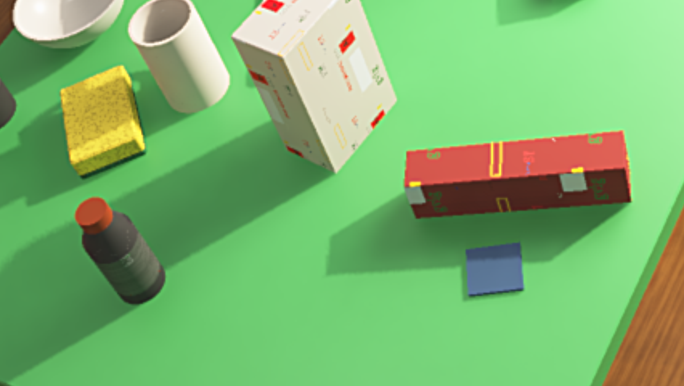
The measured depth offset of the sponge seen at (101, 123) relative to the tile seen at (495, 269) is 20 cm.
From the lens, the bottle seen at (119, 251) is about 106 cm away.
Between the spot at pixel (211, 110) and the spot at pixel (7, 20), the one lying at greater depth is the spot at pixel (7, 20).
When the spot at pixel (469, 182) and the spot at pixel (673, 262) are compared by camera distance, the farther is the spot at pixel (673, 262).
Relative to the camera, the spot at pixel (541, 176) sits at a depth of 103 cm.
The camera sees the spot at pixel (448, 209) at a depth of 108 cm.
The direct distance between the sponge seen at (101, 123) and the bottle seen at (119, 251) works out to 22 cm.
